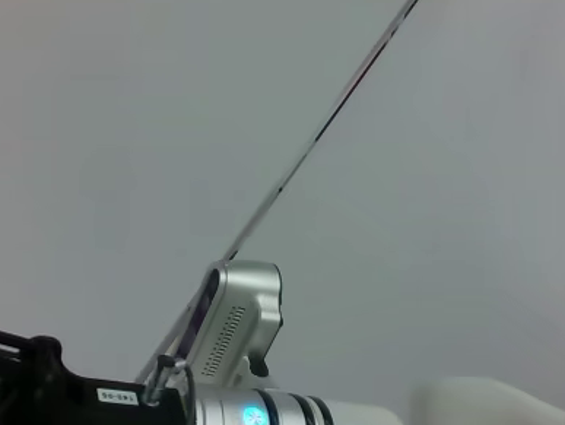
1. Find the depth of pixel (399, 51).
Approx. 85.8 centimeters
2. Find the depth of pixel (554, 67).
Approx. 84.1 centimeters
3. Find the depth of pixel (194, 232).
Approx. 85.8 centimeters
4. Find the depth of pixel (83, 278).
Approx. 85.9 centimeters
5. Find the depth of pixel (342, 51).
Approx. 86.5 centimeters
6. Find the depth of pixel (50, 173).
Approx. 87.3 centimeters
